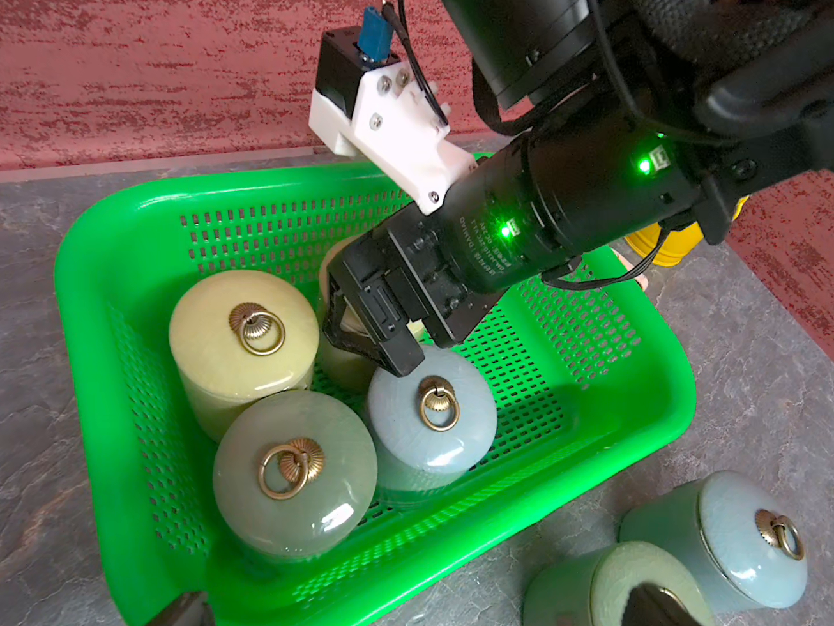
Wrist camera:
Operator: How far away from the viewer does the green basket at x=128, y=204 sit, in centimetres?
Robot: 25.6 centimetres.
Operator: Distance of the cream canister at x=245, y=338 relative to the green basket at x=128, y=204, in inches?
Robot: 4.4 inches.
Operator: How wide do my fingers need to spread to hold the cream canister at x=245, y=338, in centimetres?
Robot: 7.9 centimetres.
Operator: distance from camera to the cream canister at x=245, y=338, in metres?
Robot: 0.232 metres.
